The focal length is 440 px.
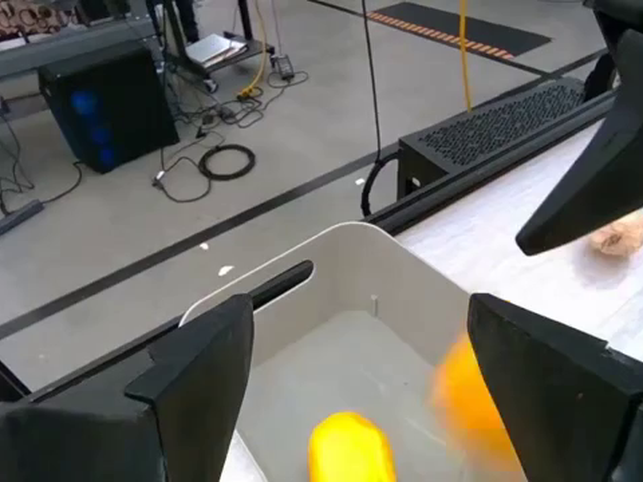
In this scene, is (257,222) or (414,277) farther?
(257,222)

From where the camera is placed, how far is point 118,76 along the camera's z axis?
2029 mm

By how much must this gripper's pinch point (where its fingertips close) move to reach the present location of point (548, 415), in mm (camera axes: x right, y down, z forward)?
(30, 10, -34)

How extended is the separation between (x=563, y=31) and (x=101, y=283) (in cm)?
334.3

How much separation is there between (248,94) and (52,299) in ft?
5.595

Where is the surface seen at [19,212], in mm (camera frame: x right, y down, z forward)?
(-1381, -131, 1968)

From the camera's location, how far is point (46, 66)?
195.0cm

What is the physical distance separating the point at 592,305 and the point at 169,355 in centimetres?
34.2

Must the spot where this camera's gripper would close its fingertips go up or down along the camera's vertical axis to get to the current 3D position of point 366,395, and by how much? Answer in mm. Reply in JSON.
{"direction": "down", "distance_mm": 81}

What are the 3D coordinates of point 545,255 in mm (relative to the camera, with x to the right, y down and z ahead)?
(190, 12, 366)

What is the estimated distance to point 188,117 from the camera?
249.1 centimetres

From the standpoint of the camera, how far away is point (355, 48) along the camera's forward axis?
10.356 ft

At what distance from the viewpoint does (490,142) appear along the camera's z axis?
102.2cm

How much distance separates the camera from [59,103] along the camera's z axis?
6.443 feet

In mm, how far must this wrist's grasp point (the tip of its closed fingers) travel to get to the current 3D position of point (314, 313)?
206

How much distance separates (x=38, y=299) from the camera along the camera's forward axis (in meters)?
1.599

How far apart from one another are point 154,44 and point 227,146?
61.7cm

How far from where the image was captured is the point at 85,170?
2.248 metres

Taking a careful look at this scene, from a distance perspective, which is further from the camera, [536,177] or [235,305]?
[536,177]

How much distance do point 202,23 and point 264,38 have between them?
860 mm

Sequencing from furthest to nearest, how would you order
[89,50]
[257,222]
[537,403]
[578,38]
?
[578,38], [89,50], [257,222], [537,403]

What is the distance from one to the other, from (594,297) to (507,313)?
11.58 inches

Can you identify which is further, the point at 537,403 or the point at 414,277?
the point at 414,277

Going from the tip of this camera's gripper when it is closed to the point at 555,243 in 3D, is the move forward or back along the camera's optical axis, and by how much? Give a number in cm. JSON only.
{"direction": "forward", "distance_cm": 5.7}

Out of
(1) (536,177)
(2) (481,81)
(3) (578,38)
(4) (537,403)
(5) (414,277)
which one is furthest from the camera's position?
(3) (578,38)

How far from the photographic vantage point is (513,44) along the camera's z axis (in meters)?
2.958

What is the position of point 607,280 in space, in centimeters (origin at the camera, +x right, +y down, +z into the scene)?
(22.6, 3.1, 34.0)
